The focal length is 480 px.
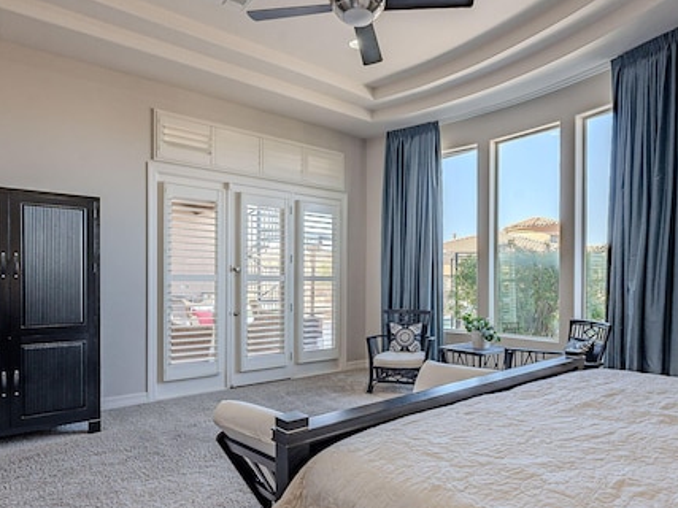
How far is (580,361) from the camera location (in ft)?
8.86

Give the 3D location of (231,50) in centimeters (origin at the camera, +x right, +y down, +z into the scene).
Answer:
(-94, -180, 446)

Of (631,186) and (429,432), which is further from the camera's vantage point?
(631,186)

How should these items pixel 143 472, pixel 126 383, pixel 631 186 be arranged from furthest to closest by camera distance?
pixel 126 383 → pixel 631 186 → pixel 143 472

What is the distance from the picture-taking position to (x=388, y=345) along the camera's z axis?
559 cm

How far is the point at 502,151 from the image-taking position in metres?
5.36

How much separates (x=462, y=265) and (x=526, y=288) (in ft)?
2.94

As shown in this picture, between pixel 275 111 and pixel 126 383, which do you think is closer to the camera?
pixel 126 383

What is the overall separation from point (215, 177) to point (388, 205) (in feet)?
7.19

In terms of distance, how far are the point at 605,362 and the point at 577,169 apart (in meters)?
1.86

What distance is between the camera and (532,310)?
15.9 feet

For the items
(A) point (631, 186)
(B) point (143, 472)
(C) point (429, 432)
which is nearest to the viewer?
(C) point (429, 432)

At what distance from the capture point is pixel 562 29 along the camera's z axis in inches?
152

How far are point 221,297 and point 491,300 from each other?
9.69 feet

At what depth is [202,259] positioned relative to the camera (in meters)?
5.07

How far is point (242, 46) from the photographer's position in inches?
178

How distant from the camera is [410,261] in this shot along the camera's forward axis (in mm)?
5882

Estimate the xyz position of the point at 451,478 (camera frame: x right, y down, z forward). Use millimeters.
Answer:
(275, 546, 1110)

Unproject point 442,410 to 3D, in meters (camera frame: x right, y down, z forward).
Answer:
(0.40, 0.60, 1.76)

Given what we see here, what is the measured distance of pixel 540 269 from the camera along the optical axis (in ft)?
15.8

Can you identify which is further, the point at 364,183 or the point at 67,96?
the point at 364,183

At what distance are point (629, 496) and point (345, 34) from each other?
422cm

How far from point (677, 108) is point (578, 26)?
100 centimetres
